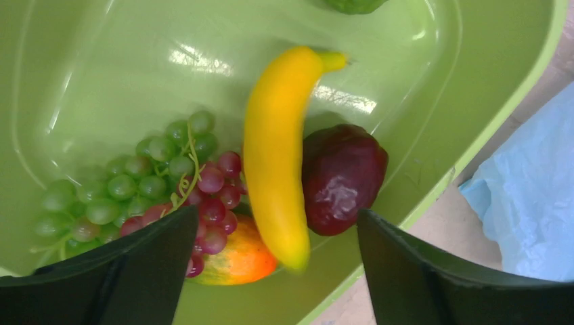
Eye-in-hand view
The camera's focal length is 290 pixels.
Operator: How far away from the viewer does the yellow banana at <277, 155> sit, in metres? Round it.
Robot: I'd say 0.19 metres.
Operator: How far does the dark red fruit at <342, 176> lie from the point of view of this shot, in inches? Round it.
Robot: Approximately 8 inches.
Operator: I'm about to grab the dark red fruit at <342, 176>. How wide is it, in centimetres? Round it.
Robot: Best guess: 6 centimetres.
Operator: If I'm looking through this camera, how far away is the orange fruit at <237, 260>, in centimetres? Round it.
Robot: Depth: 23 centimetres.
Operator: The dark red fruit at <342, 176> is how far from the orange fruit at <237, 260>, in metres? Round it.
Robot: ~0.10 metres
